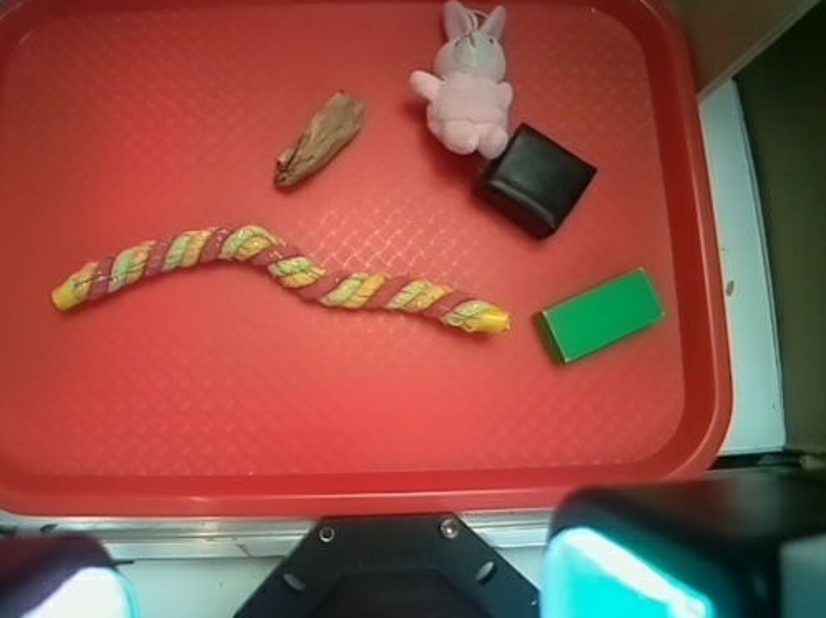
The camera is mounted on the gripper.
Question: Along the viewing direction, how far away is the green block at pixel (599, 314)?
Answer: The estimated depth of the green block at pixel (599, 314) from the camera is 29.0 centimetres.

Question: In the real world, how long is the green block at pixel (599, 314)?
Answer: The estimate for the length of the green block at pixel (599, 314) is 6.9 centimetres.

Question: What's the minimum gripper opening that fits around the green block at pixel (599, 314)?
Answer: The green block at pixel (599, 314) measures 3.3 centimetres across.

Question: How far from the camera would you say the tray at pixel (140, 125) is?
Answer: The range from the camera to the tray at pixel (140, 125) is 29.9 centimetres.

